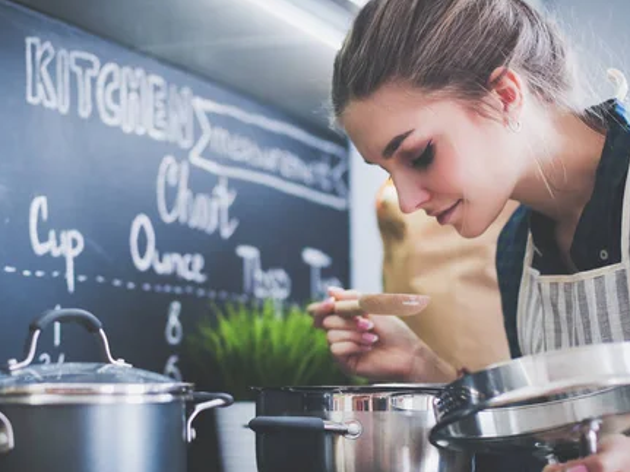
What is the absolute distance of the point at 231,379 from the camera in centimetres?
167

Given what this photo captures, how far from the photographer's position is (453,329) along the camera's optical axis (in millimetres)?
1702

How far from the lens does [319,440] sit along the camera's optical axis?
1.04 metres

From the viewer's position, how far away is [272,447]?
108cm

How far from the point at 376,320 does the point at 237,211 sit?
53 centimetres

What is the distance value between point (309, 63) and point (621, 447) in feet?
3.60

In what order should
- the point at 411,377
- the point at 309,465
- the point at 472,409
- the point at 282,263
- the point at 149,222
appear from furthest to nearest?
the point at 282,263 → the point at 149,222 → the point at 411,377 → the point at 309,465 → the point at 472,409

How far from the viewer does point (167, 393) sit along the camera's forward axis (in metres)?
0.93

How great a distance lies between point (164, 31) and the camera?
1609mm

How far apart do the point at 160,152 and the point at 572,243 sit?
788 millimetres

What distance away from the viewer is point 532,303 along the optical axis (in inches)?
49.0

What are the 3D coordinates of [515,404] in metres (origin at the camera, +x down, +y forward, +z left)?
(0.15, 0.95, -0.18)

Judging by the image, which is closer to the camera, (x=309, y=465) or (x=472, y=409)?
(x=472, y=409)

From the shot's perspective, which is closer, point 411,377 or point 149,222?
point 411,377

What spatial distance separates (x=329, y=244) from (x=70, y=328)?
30.2 inches

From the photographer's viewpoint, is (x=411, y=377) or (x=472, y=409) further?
(x=411, y=377)

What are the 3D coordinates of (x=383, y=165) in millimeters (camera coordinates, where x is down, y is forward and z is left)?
(-73, 1105, -72)

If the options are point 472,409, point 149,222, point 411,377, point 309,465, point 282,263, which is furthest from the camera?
point 282,263

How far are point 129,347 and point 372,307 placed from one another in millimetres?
472

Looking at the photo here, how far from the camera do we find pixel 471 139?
1.07 m

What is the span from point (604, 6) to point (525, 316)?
1131mm

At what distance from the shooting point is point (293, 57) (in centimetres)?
176

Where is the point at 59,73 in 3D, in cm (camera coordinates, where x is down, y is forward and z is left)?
(-23, 152, 37)
